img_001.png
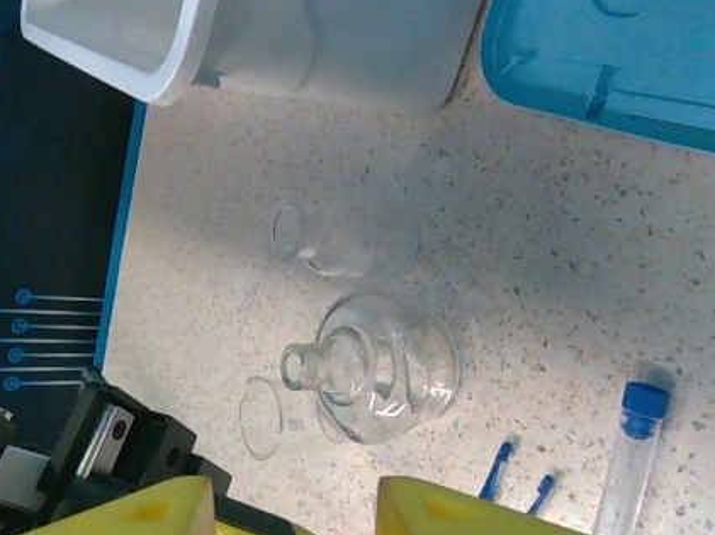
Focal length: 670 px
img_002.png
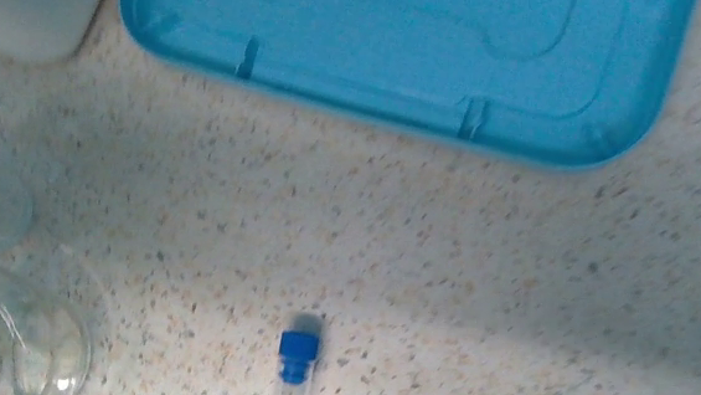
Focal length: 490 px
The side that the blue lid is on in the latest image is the right.
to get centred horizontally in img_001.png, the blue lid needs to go left.
